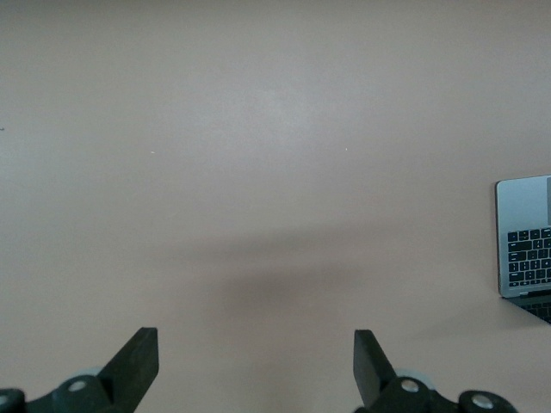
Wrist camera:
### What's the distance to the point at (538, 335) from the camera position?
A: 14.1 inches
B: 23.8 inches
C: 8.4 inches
B

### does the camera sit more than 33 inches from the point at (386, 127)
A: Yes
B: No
B

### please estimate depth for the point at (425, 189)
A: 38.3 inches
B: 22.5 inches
B

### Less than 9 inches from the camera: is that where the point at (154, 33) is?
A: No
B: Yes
A

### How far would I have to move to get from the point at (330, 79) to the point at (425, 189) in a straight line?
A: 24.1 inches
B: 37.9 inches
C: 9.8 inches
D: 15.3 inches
C

